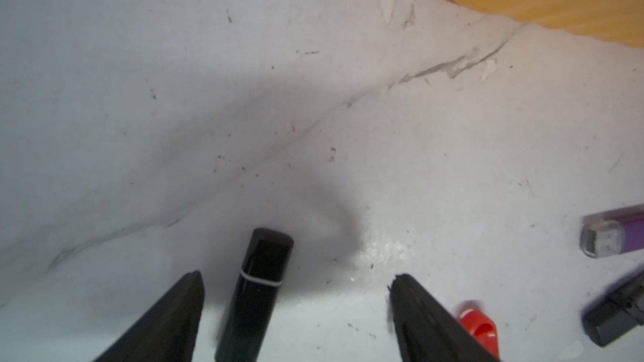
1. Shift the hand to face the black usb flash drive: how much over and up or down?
19 millimetres to the left; 6 millimetres down
